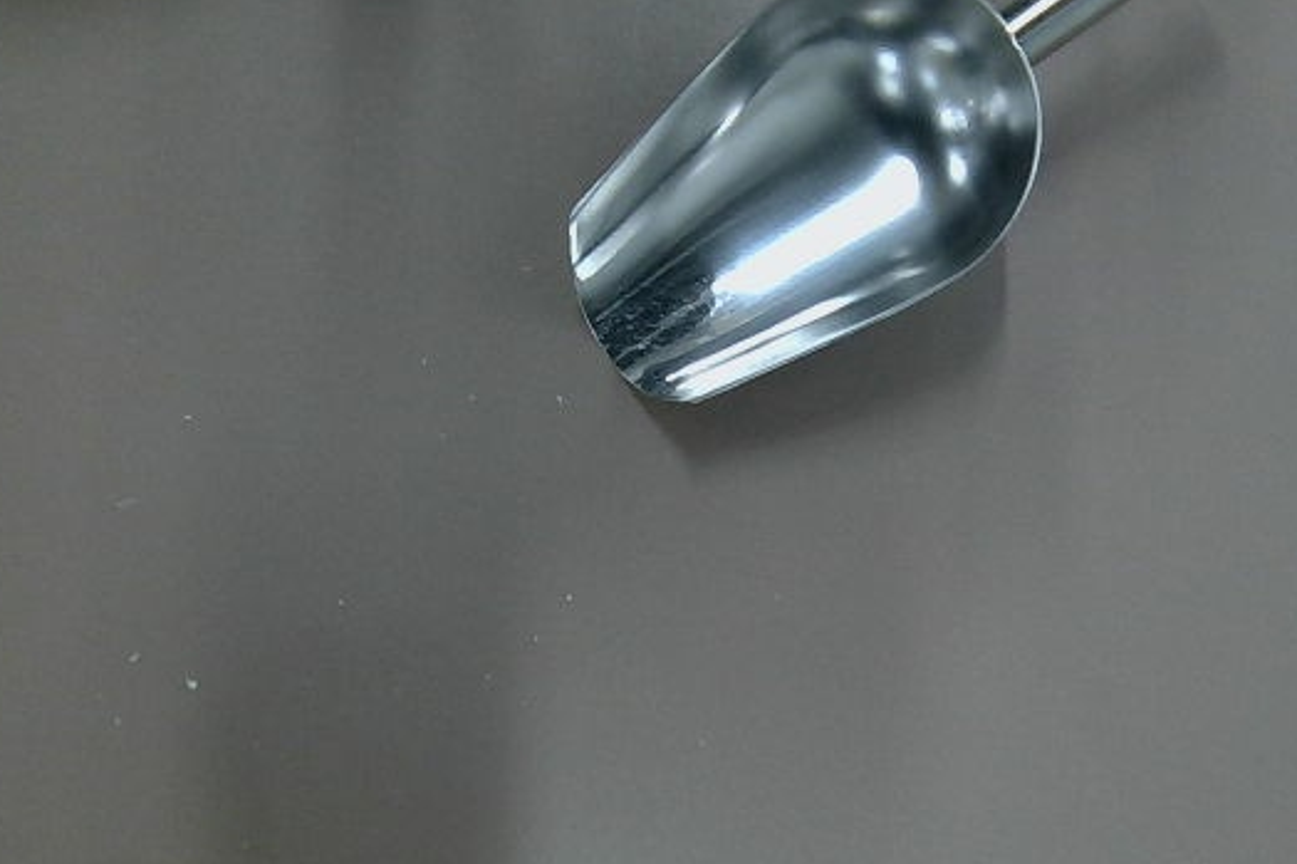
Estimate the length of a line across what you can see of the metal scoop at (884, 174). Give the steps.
Real size ≈ 9.6 cm
Edge pixels: (742, 32), (973, 263)
Size in the image = √((973 - 742)² + (263 - 32)²) = 327 px
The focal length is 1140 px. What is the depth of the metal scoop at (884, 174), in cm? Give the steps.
Depth = focal length · real size / size in the image = 1140 · 9.6 / 327 = 33.5 cm
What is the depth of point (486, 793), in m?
0.36
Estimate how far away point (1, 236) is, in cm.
35.5
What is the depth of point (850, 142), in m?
0.34
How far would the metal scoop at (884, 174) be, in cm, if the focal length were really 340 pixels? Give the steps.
Depth = focal length · real size / size in the image = 340 · 9.6 / 327 = 10.0 cm
